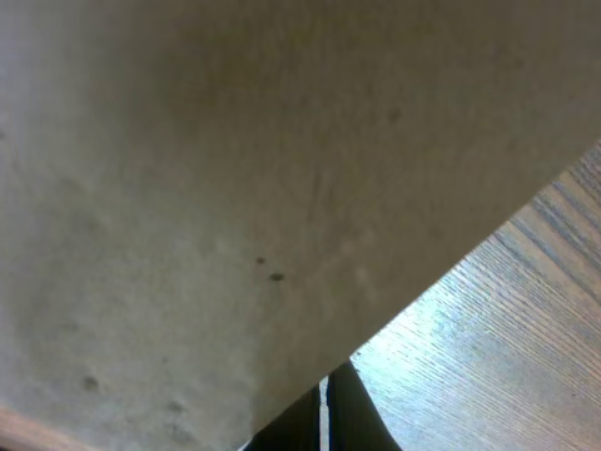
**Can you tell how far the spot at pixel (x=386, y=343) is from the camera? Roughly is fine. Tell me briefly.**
I'd say 20cm.

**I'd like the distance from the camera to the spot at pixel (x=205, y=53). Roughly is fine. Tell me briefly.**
Roughly 13cm.

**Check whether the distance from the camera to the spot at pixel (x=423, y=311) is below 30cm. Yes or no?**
Yes.

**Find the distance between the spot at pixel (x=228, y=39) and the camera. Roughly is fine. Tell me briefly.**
It's 12cm away.

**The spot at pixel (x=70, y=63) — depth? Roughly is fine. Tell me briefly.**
13cm from the camera.

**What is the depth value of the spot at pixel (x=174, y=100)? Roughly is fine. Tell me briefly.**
13cm or so.

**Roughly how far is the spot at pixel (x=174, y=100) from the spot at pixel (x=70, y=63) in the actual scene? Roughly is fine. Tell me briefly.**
About 3cm, straight-line.

